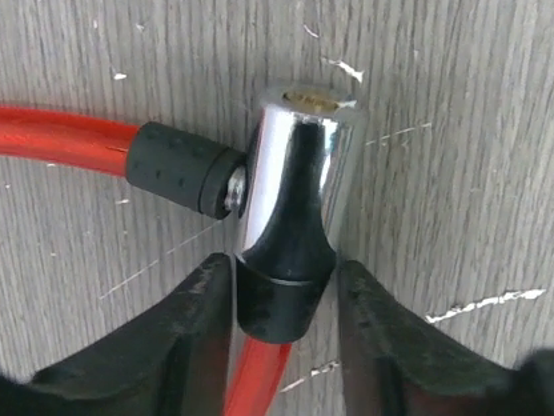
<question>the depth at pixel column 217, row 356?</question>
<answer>~13.0 cm</answer>
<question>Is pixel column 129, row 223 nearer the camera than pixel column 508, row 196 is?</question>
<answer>no</answer>
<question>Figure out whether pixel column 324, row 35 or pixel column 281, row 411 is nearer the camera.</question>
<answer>pixel column 324, row 35</answer>
